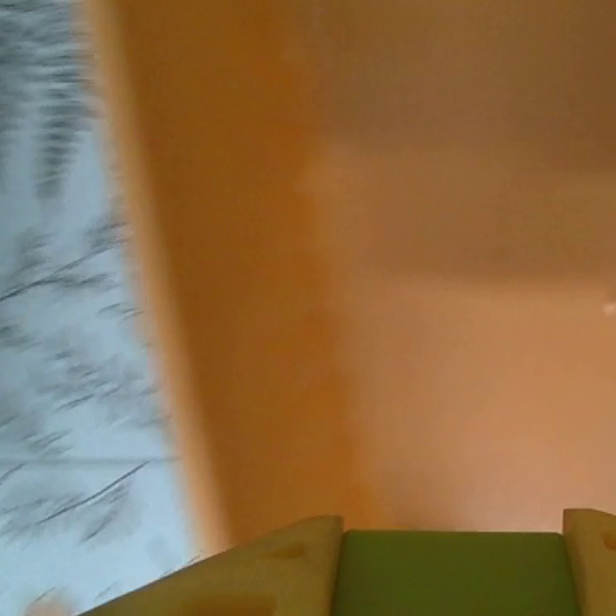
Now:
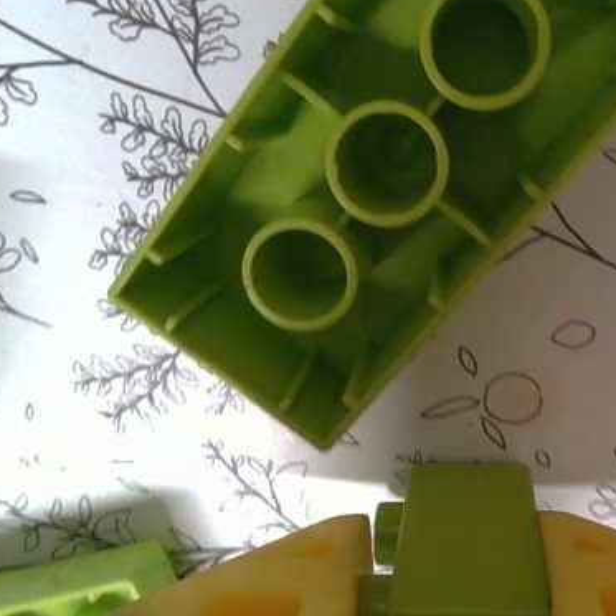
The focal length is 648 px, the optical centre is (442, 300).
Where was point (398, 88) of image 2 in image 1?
out of view
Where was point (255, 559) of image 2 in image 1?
on the gripper
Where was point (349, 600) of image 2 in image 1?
on the gripper
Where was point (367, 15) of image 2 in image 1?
out of view
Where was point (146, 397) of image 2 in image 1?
out of view
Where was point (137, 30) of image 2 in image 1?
out of view
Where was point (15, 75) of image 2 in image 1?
out of view
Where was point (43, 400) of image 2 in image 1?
out of view
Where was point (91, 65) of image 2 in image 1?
out of view
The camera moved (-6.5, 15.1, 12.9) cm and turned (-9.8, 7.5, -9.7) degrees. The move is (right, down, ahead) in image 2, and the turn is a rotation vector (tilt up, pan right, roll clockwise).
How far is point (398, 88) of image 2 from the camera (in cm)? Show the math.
In image 1: out of view, so can't triangulate
Depth ≈ 8.1 cm
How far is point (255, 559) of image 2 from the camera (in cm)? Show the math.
In image 1: it moves with the camera, so can't triangulate
Depth ≈ 7.7 cm
